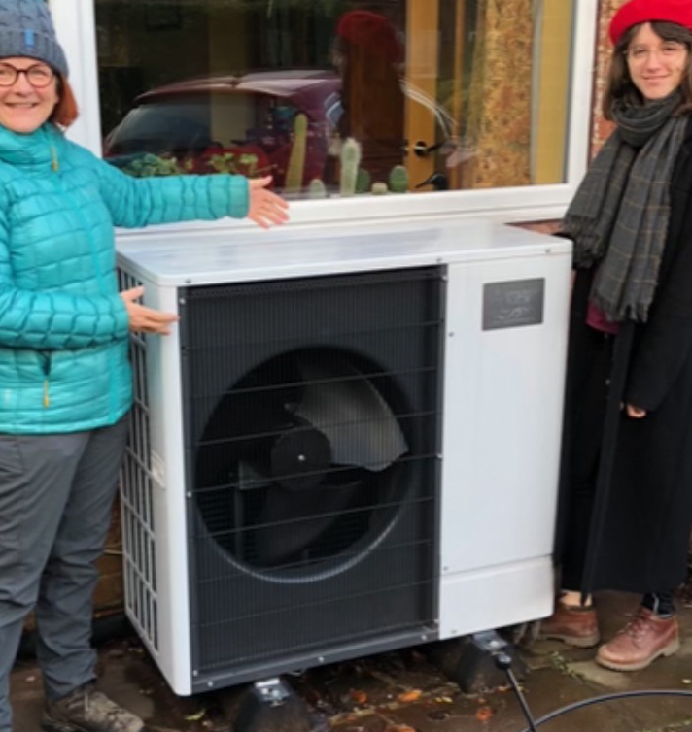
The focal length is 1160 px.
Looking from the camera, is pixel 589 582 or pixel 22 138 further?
pixel 589 582

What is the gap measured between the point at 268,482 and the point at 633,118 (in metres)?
1.34

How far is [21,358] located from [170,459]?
43 centimetres

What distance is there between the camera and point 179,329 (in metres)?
2.68

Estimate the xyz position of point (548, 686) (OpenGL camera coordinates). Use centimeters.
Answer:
(58, -92, -328)

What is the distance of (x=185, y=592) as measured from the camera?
2846 mm

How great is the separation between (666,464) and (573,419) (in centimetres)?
29

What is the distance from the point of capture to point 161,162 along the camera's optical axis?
3.40m

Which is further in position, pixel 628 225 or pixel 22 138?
pixel 628 225

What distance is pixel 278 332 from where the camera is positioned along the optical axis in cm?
278

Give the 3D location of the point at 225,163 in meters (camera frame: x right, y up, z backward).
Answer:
(-0.36, 0.61, -3.51)

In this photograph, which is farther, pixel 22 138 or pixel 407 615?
pixel 407 615

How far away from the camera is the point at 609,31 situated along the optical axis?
3233 millimetres

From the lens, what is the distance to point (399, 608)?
314 centimetres

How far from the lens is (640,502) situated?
3300 millimetres

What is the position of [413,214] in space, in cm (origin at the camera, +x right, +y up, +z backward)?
(21, 47, -363)

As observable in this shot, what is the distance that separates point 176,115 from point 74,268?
1.00 meters

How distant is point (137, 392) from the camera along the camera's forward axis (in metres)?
2.96

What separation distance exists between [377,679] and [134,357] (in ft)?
3.88

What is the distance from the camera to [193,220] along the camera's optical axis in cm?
304

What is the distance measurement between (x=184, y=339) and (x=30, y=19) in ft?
2.51
